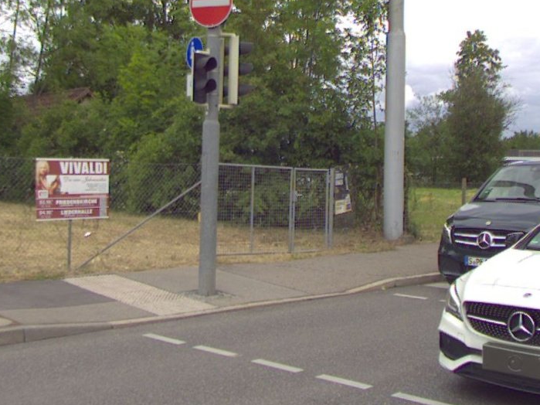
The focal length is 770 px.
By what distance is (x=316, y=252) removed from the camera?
1382 centimetres

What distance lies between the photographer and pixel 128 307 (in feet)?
28.3

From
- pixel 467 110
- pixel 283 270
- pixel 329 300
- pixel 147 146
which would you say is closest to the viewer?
pixel 329 300

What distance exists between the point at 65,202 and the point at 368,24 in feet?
25.9

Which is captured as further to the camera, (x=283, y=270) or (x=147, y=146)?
(x=147, y=146)

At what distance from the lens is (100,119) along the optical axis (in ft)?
72.4

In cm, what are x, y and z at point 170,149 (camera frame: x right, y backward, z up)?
(-228, -1734, 116)

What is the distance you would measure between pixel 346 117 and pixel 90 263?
762cm

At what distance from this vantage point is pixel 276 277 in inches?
440

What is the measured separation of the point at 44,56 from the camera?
31.1 metres

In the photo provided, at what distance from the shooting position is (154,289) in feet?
32.1

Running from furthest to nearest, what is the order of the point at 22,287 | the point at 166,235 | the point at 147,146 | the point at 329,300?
the point at 147,146 → the point at 166,235 → the point at 329,300 → the point at 22,287

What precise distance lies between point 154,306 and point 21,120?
16.7m

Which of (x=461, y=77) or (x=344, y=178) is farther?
(x=461, y=77)

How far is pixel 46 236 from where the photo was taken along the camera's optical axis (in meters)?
14.3

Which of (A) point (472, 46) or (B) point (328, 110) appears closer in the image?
(B) point (328, 110)

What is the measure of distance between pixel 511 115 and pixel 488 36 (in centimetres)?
983

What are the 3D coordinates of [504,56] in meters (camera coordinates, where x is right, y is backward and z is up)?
(22.35, -75.23, 13.51)

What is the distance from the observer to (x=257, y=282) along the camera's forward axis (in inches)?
418

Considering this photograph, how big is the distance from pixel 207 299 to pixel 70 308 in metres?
1.79

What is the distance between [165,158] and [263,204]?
161 inches

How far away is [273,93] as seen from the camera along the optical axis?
16858 mm

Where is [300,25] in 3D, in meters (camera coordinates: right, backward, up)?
(0.66, -17.32, 3.83)
